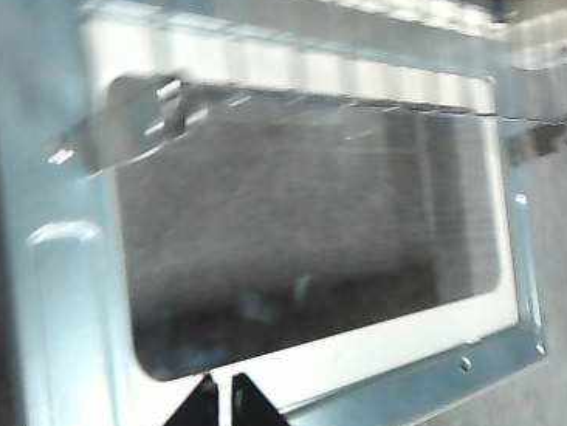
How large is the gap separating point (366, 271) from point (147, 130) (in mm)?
182

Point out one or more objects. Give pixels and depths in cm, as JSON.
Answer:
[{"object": "open door", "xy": [76, 304], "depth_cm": 17.3}]

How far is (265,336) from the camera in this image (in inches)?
11.01

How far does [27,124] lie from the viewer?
17.0cm

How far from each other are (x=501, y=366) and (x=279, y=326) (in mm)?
116

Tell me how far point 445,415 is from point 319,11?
225 millimetres

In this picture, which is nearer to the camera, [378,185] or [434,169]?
[378,185]

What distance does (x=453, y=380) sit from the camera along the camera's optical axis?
0.303 m

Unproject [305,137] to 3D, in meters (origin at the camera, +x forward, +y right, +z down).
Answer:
(0.313, 0.010, -0.034)

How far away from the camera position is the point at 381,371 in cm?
26.9

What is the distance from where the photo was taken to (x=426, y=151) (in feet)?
1.274

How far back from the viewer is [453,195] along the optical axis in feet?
1.335

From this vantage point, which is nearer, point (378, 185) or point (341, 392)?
point (341, 392)

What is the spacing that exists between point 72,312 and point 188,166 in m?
0.099

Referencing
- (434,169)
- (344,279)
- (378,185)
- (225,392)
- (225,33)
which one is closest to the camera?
(225,392)

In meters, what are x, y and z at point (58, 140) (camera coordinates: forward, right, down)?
(0.176, -0.057, -0.019)

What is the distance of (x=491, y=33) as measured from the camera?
366mm

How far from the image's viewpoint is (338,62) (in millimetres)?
284
